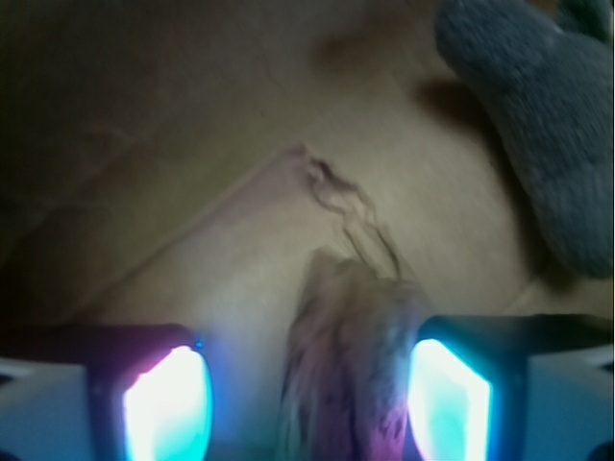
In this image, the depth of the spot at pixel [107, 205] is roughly 7.1 centimeters.
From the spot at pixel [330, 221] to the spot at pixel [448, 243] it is 2.7 centimeters.
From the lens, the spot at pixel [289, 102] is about 7.4 centimeters away.
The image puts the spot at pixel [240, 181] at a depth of 7.2 centimeters.
